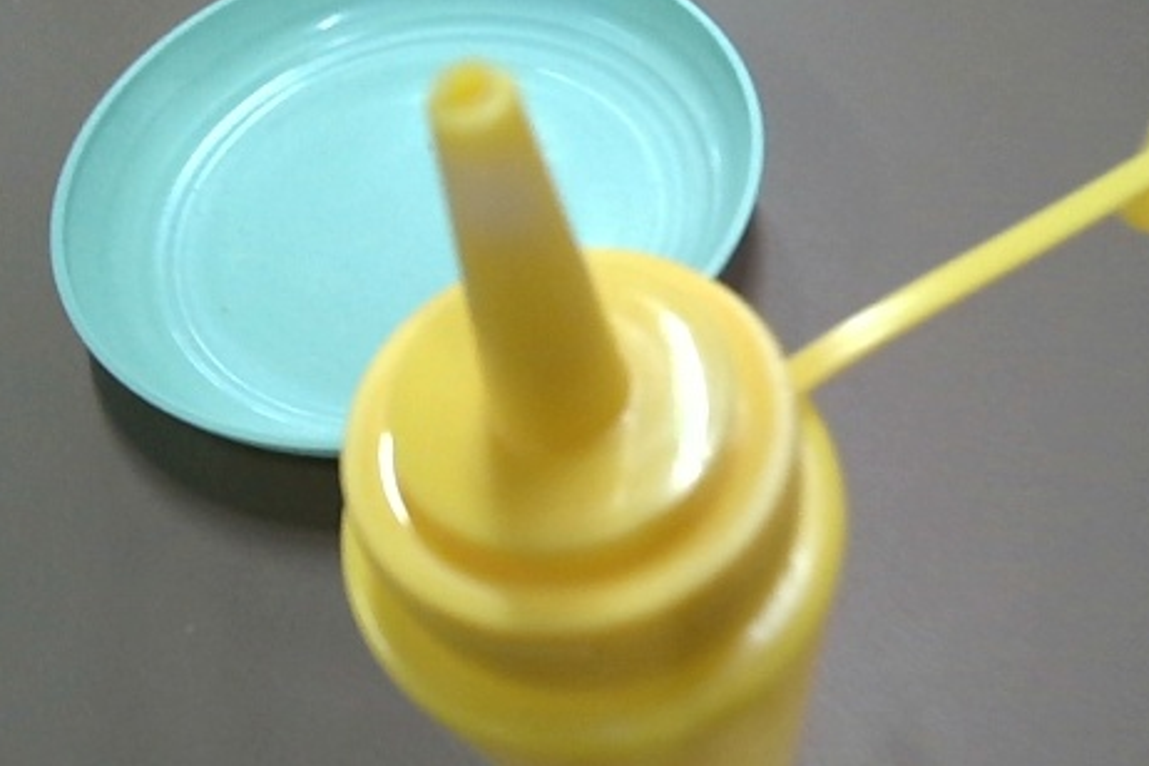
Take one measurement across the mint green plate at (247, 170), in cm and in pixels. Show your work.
True size: about 19.7 cm
Edges: (72, 325), (709, 20)
Apparent size = sqrt((709 - 72)^2 + (325 - 20)^2) = 706 px
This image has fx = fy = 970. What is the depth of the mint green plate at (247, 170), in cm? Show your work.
Distance = focal length * true size / apparent size = 970 * 19.7 / 706 = 27.1 cm
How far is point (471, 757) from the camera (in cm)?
21.5
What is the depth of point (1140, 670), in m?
0.217
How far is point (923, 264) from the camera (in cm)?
27.6
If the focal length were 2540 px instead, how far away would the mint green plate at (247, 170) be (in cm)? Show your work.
Distance = focal length * true size / apparent size = 2540 * 19.7 / 706 = 70.9 cm
